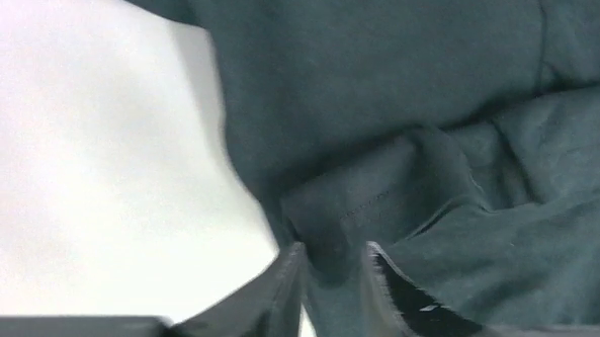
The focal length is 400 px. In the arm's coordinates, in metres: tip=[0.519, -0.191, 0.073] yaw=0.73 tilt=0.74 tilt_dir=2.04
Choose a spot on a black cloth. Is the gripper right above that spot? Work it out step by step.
Black cloth: pixel (443, 109)
Where the gripper would land: (318, 234)
Gap right in the picture ≈ 0.065 m
Gap up in the picture ≈ 0.055 m
Picture right, in the arm's axes = (cos(yaw), sin(yaw)) = (cos(0.73), sin(0.73)) = (0.745, 0.667)
Picture up, in the arm's axes = (-sin(yaw), cos(yaw)) = (-0.667, 0.745)
Move = gap right × picture right + gap up × picture up = 0.065 × (0.745, 0.667) + 0.055 × (-0.667, 0.745) = (0.012, 0.084) m
Target = tip + move = (0.519, -0.191) + (0.012, 0.084) = (0.531, -0.107) m
Length of the move = √(0.012² + 0.084²) = 0.085 m
Lined up (within 0.02 m)? 0.085 ≥ 0.02, so no
